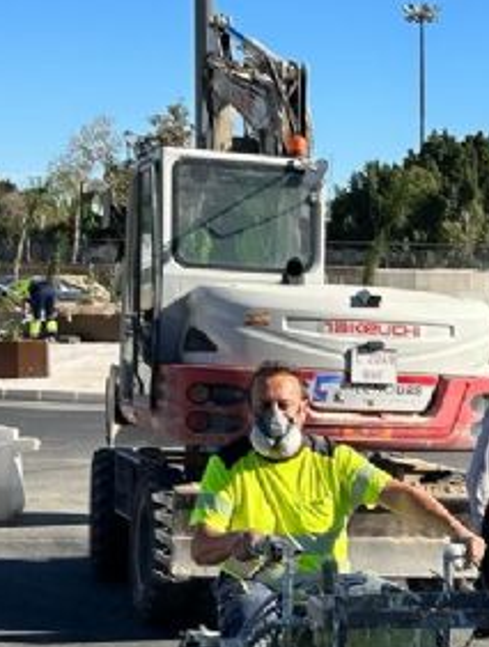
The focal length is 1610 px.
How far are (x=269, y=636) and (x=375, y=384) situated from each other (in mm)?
4868

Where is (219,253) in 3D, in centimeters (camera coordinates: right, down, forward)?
(-16, -44, 1035)

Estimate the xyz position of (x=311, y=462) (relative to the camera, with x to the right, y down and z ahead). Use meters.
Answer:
(0.22, 0.46, 5.32)

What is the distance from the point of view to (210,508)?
5128mm

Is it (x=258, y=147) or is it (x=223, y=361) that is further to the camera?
(x=258, y=147)

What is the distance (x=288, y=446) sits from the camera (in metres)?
5.24

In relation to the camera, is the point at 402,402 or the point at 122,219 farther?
the point at 122,219

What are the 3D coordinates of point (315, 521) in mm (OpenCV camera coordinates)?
(235, 654, 5291)

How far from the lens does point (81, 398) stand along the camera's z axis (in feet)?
89.0

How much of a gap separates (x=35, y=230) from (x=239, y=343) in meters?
67.9

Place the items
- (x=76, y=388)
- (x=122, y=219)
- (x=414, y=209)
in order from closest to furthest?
(x=122, y=219) < (x=76, y=388) < (x=414, y=209)

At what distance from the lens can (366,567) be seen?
8.61m

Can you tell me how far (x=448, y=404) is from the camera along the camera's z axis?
30.2ft

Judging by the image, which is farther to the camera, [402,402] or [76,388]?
[76,388]

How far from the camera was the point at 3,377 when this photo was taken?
1178 inches

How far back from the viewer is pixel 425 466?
965 cm

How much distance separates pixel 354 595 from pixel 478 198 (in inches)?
3048

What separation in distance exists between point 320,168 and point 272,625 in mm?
6786

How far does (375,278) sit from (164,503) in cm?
3588

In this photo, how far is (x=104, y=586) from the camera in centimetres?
1069

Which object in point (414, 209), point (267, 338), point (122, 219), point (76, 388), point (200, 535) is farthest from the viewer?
point (414, 209)

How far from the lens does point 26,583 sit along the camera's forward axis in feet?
35.1

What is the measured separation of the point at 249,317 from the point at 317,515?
3877 millimetres
